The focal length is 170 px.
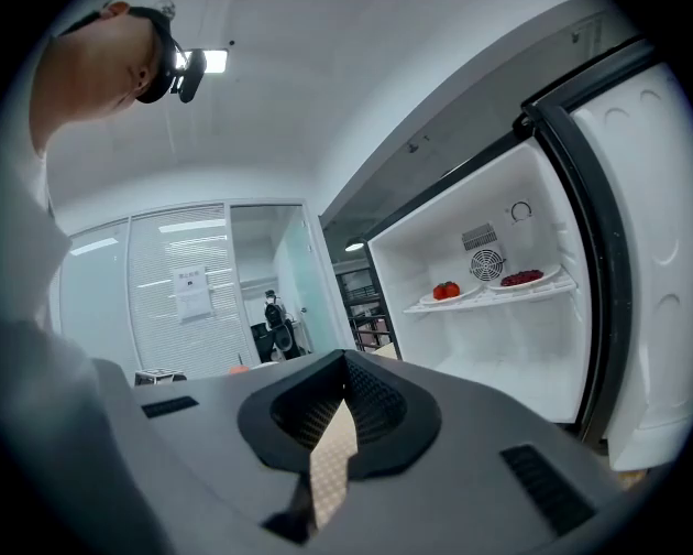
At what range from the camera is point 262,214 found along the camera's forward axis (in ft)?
5.786

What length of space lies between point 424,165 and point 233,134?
2.771 meters

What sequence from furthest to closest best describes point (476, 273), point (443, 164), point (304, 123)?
point (443, 164) > point (304, 123) > point (476, 273)

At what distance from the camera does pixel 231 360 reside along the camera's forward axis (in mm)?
1170

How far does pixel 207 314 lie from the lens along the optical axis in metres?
1.150

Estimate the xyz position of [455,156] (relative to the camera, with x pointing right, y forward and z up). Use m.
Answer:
(1.719, 1.983, 1.881)

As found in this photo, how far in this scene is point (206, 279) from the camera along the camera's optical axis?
47.21 inches

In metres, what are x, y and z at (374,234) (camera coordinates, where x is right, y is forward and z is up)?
(0.063, 0.363, 0.097)

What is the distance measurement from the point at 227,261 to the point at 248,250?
2028 mm

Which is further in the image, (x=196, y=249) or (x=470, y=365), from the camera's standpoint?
(x=196, y=249)

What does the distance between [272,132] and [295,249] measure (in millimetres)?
1680

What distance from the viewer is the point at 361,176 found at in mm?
1320

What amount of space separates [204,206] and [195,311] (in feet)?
3.276

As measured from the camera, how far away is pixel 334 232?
385.0 cm

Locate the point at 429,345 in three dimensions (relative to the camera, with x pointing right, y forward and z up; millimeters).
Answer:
(228, 415, -187)

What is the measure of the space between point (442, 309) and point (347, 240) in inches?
153.23

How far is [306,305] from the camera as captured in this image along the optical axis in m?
2.341

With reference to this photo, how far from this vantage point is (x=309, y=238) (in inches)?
71.32

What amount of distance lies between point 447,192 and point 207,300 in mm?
1676

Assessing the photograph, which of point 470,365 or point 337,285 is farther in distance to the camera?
point 337,285

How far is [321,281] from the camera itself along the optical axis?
5.832 ft

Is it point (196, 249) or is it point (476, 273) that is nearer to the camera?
point (476, 273)

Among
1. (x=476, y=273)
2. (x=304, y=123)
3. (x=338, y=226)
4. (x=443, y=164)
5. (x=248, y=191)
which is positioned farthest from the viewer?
(x=338, y=226)
